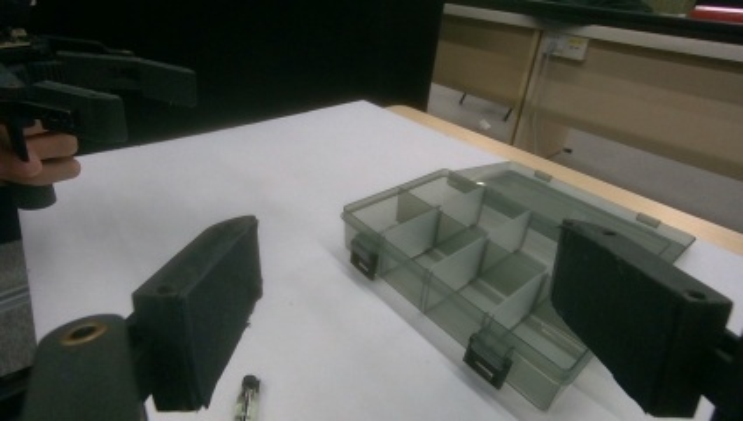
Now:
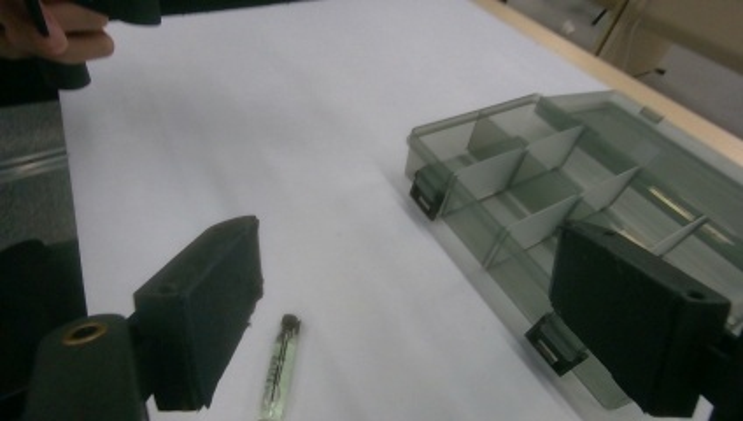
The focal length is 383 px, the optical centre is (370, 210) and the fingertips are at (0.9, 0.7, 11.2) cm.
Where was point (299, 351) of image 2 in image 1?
[260, 408]
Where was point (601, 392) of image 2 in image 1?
[535, 396]
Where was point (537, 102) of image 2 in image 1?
[447, 176]
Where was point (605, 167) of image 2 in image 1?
[510, 217]
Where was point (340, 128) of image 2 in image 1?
[284, 218]
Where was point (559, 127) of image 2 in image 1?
[467, 191]
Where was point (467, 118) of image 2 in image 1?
[389, 193]
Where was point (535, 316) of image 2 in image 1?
[469, 342]
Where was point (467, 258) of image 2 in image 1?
[406, 307]
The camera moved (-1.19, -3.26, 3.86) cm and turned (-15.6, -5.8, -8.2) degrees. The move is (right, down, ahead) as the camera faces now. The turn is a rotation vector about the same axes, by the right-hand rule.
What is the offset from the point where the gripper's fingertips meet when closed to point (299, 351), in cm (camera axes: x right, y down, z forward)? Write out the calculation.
Same point in image 1: (260, 408)
Lens distortion: small
Without the rotation = (260, 408) rotated by (15.6, 5.8, 8.2) degrees = (292, 274)
Shift in y = 274 − 351 = -77 px
Pixels from centre = 274 − 210 = 64 px
Depth = (focal length × move down − pixels from centre × move ahead) ÷ shift = (383 × (-3.26) − 64 × 3.86) ÷ (-77) = (-1248.58 − 247.04) ÷ (-77) = -1495.62 ÷ (-77) = 19.4 cm
Right of the camera = (x − centre x) × depth ÷ focal length = (299 − 370) × 19.4 ÷ 383 = -3.6 cm
Down from the camera = (y − centre y) × depth ÷ focal length = (351 − 210) × 19.4 ÷ 383 = 7.1 cm
Offset = (right, down, depth) − fingertips = (-3.6, 7.1, 19.4) − (0.9, 0.7, 11.2) = (-4.5, 6.4, 8.2) cm
Would the fingertips close on that exact spot? no
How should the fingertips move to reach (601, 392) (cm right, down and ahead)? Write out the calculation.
Same point in image 1: (535, 396)
Lens distortion: small
Without the rotation = (535, 396) rotated by (15.6, 5.8, 8.2) degrees = (544, 307)
Shift in y = 307 − 392 = -85 px
Pixels from centre = 307 − 210 = 97 px
Depth = (focal length × move down − pixels from centre × move ahead) ÷ shift = (383 × (-3.26) − 97 × 3.86) ÷ (-85) = (-1248.58 − 374.42) ÷ (-85) = -1623 ÷ (-85) = 19.1 cm
Right of the camera ≈ 11.7 cm
Down from the camera ≈ 9.2 cm
Offset = (right, down, depth) − fingertips = (11.7, 9.2, 19.1) − (0.9, 0.7, 11.2) = (10.8, 8.5, 7.9) cm
Would the fingertips close on that exact spot? no
